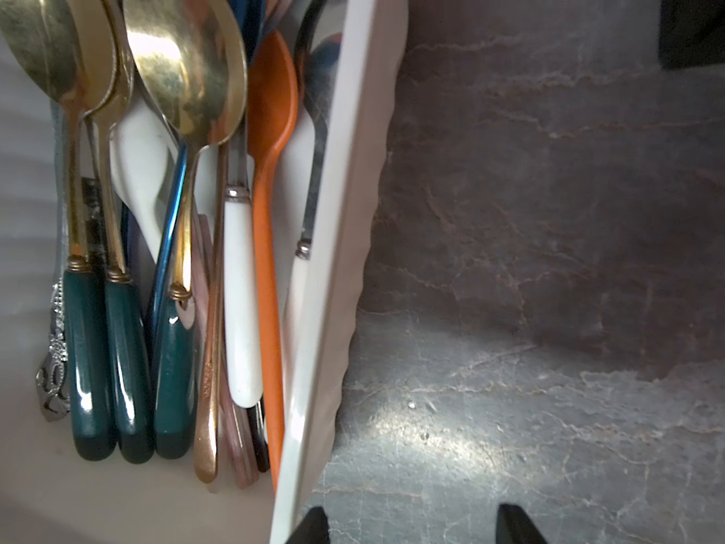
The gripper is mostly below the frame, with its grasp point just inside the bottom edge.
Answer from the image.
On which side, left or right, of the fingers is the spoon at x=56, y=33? left
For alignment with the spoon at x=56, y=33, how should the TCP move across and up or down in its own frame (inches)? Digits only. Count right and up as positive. [-4.8, 4.5]
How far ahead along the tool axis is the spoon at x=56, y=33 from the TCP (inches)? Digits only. 3.5
